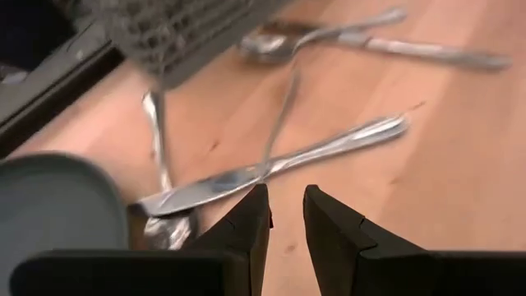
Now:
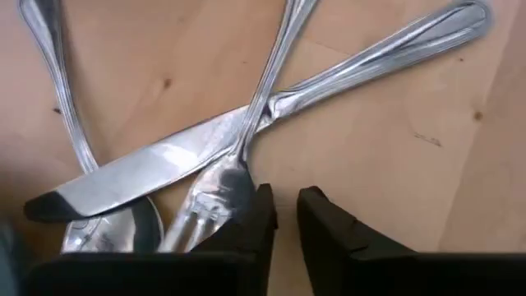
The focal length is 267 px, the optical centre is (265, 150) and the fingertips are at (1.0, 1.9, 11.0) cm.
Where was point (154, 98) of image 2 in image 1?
[206, 152]
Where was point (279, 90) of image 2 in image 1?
[275, 157]
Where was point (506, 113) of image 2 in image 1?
[412, 180]
